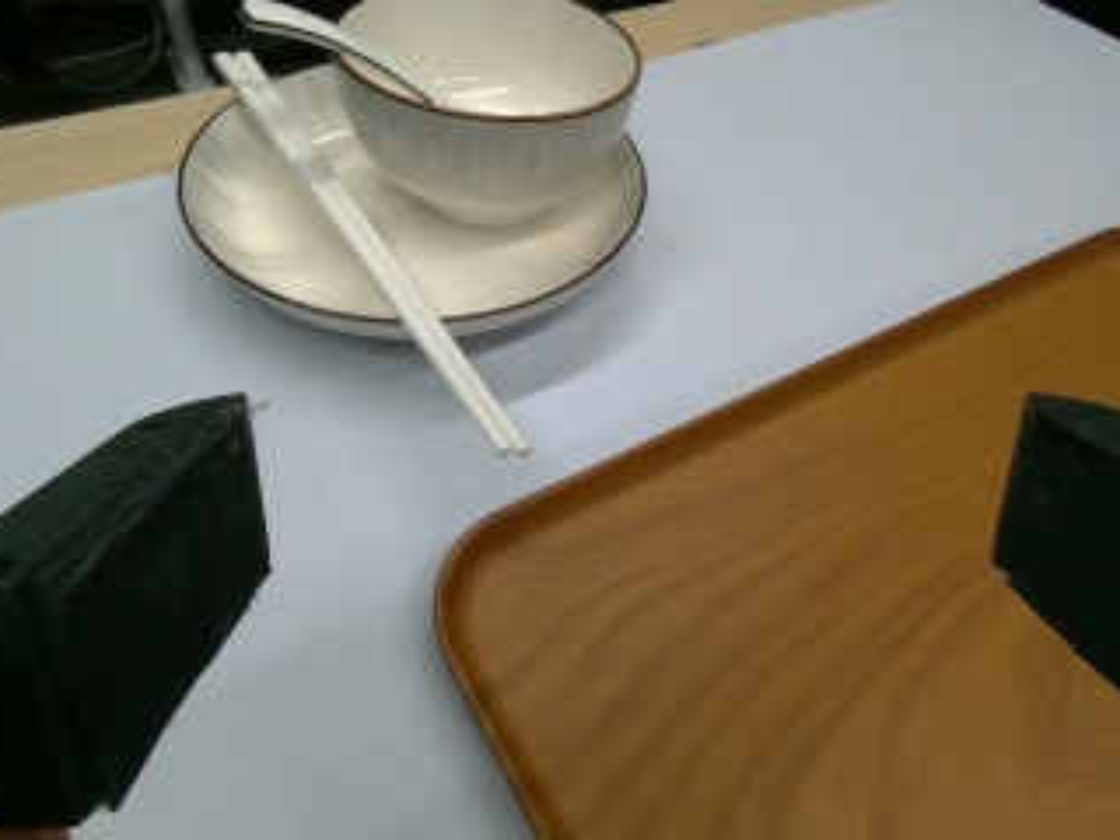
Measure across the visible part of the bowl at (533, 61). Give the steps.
True span: about 10.0 cm
Opposite edges: (348, 113), (628, 113)
Span in pixels = 628 - 348 = 280 px
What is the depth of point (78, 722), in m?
0.060
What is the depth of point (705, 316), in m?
0.304
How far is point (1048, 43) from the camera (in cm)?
50.6
